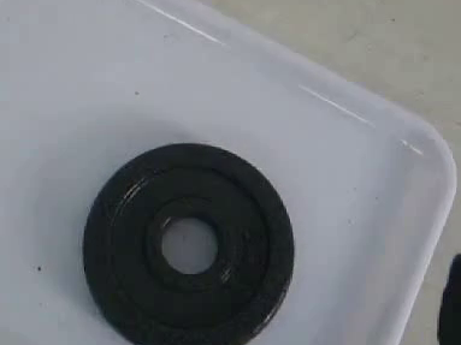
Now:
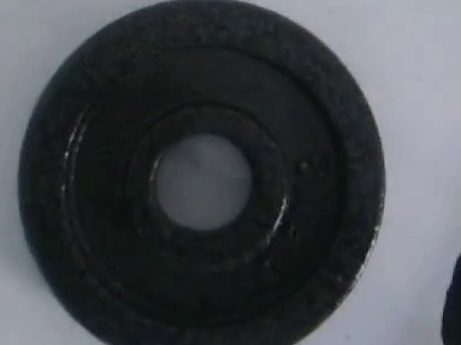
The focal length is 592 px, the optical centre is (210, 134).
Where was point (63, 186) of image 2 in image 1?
[109, 237]
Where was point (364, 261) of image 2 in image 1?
[283, 290]
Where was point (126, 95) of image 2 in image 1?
[148, 190]
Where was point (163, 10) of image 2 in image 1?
[170, 147]
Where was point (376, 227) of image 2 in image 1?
[290, 273]
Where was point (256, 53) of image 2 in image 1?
[220, 171]
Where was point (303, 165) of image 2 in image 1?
[246, 233]
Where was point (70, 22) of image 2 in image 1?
[118, 156]
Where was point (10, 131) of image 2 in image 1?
[78, 213]
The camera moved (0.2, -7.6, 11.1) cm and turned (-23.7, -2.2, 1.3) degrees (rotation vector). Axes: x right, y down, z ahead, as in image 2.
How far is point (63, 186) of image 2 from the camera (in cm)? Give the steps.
Match in image 1: (109, 237)
Lens distortion: small
Without the rotation = (109, 237) rotated by (23.7, 2.2, -1.3) degrees = (131, -10)
Shift in y = -10 − 186 = -196 px
Pixels from centre = -10 − 134 = -144 px
Depth = (focal length × move down − pixels from centre × move ahead) ÷ shift = (592 × (-7.6) − (-144) × 11.1) ÷ (-196) = (-4499.2 − (-1598.4)) ÷ (-196) = -2900.8 ÷ (-196) = 14.8 cm
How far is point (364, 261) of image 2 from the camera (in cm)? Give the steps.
Match in image 1: (283, 290)
Lens distortion: small
Without the rotation = (283, 290) rotated by (23.7, 2.2, -1.3) degrees = (305, 39)
Shift in y = 39 − 261 = -222 px
Pixels from centre = 39 − 134 = -95 px
Depth = (focal length × move down − pixels from centre × move ahead) ÷ shift = (592 × (-7.6) − (-95) × 11.1) ÷ (-222) = (-4499.2 − (-1054.5)) ÷ (-222) = -3444.7 ÷ (-222) = 15.5 cm
